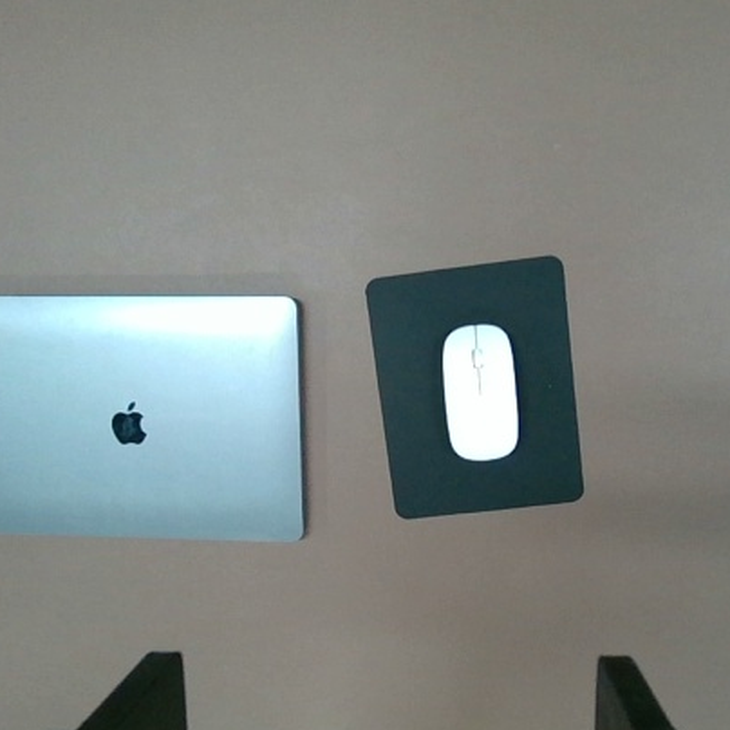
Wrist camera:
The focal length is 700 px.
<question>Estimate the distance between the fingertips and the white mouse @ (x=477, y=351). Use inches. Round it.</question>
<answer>17 in</answer>
